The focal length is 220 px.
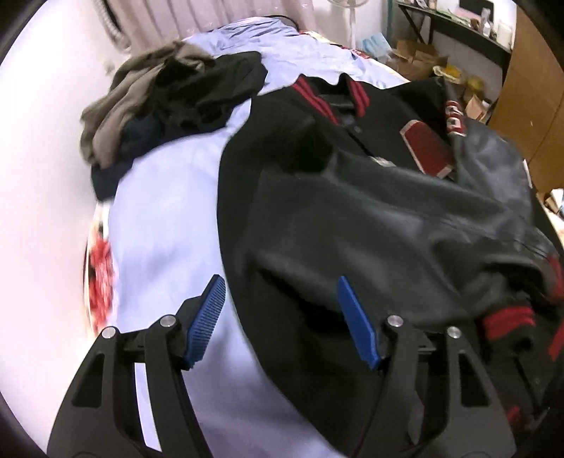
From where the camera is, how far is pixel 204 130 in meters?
0.350

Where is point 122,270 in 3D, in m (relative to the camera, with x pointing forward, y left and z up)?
(0.188, 0.173, -0.044)

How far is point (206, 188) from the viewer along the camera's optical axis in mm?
236

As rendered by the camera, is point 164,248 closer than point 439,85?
Yes

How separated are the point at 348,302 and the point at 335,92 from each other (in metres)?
0.441

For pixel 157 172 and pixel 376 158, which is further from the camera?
pixel 376 158

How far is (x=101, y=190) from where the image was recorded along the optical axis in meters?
0.443

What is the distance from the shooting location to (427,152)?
273 millimetres

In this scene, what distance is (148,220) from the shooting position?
0.207 meters

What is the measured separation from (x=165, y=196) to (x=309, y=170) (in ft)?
0.586

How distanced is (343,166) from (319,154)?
0.034m

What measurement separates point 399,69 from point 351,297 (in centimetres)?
194.6

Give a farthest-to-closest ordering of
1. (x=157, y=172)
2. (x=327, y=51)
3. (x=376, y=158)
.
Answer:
(x=327, y=51)
(x=376, y=158)
(x=157, y=172)

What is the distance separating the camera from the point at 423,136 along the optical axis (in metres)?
0.277

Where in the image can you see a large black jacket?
(370,218)

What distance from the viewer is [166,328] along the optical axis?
0.063 m

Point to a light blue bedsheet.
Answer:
[166, 218]

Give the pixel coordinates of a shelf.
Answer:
(469, 36)

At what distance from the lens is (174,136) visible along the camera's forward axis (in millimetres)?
331

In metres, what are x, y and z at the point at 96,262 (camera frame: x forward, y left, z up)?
(0.386, 0.457, -0.080)
